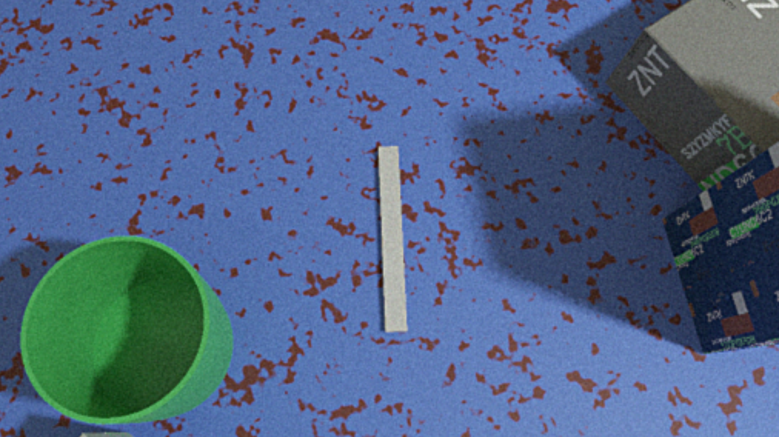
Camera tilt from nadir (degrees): 19
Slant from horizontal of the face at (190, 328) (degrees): 0
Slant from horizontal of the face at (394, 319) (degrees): 0
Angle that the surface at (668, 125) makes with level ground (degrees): 90
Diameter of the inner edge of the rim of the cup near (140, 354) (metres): 0.073
